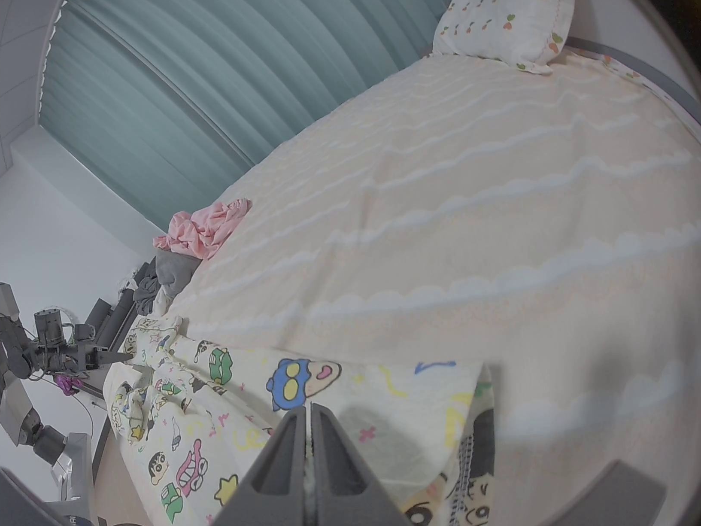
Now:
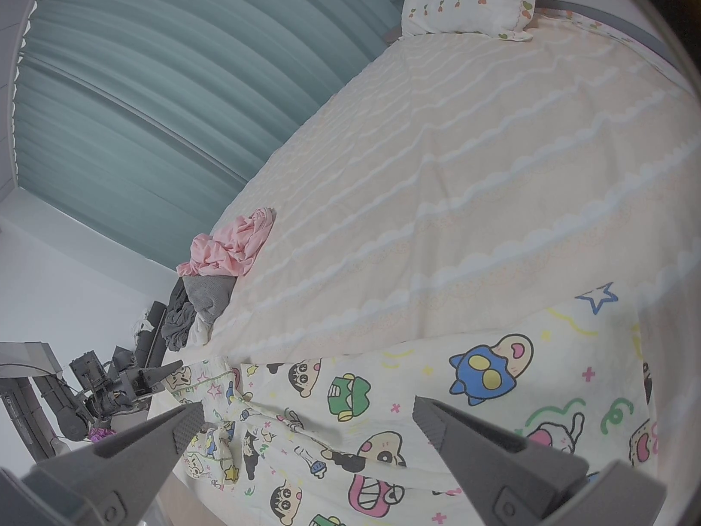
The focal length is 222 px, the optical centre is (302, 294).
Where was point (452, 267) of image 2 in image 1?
[328, 303]
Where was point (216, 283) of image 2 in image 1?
[181, 261]
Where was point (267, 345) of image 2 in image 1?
[194, 330]
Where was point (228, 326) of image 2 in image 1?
[180, 304]
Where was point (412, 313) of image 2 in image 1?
[281, 337]
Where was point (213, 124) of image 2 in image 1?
[232, 103]
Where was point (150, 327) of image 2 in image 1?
[134, 287]
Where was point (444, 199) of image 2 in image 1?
[359, 229]
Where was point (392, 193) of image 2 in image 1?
[327, 212]
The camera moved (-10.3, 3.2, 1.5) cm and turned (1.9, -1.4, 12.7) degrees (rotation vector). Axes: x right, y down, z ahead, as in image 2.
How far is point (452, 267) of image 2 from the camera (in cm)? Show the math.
In image 1: (328, 303)
Lens distortion: too large to triangulate
Depth by eye ~ 17.0 cm
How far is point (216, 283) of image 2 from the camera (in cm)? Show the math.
In image 1: (181, 261)
Lens distortion: too large to triangulate
Depth by eye ~ 54.5 cm
